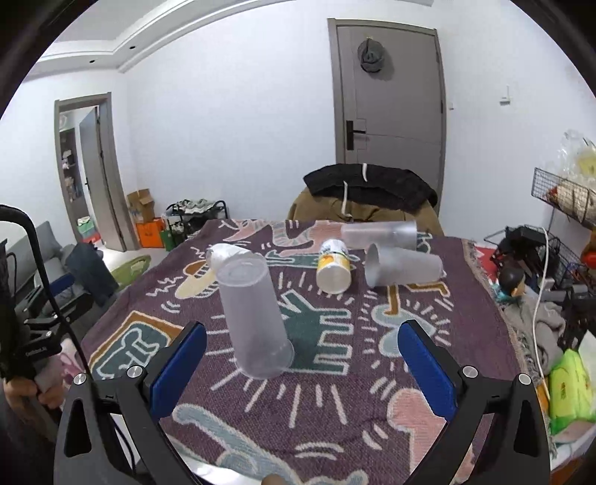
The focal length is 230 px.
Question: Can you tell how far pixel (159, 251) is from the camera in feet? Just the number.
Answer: 7.7

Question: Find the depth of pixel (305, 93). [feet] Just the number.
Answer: 4.8

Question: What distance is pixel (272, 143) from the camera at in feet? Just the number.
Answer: 5.6

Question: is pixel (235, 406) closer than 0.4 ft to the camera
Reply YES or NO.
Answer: NO

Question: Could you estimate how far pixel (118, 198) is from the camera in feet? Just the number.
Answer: 6.8

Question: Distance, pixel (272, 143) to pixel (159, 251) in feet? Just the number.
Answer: 5.9

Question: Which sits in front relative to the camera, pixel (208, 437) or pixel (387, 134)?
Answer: pixel (208, 437)

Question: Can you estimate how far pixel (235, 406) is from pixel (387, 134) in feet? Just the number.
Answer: 6.0

